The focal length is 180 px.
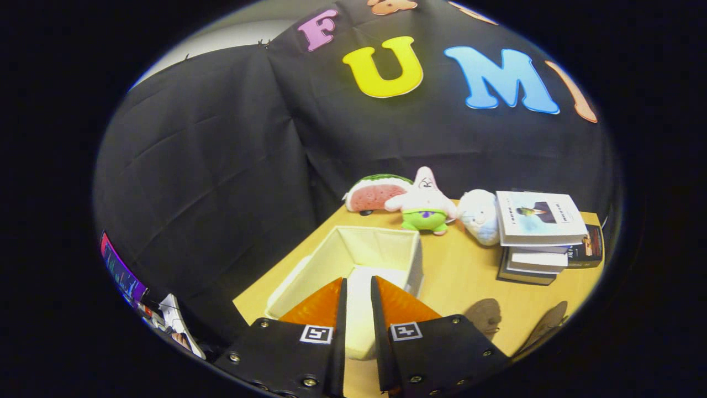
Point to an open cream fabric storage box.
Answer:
[353, 260]

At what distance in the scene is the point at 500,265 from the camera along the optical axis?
232 mm

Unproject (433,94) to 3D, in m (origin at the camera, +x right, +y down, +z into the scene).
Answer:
(0.216, -0.352, 0.385)

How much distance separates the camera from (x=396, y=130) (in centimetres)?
52.0

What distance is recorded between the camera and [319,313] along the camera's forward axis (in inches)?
3.33

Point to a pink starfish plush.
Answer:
(425, 202)

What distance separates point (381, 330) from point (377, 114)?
0.60 meters

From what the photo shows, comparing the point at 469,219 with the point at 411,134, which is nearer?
the point at 469,219

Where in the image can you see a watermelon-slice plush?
(375, 194)

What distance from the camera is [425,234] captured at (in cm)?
39.7

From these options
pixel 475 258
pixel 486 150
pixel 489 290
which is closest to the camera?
pixel 489 290

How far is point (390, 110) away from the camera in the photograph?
487 millimetres

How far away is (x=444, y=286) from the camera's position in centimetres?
25.3

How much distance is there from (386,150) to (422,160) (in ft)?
0.43

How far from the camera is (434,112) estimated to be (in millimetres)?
422

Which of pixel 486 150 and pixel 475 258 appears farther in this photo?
pixel 486 150

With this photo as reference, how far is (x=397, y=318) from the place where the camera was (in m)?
0.08

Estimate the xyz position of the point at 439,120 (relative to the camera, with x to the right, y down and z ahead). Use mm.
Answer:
(238, -272, 430)

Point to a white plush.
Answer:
(479, 215)

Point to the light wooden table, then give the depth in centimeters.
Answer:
[458,277], 25.9 centimeters

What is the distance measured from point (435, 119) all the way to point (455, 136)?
84 mm

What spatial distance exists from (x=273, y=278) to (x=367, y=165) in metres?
0.53
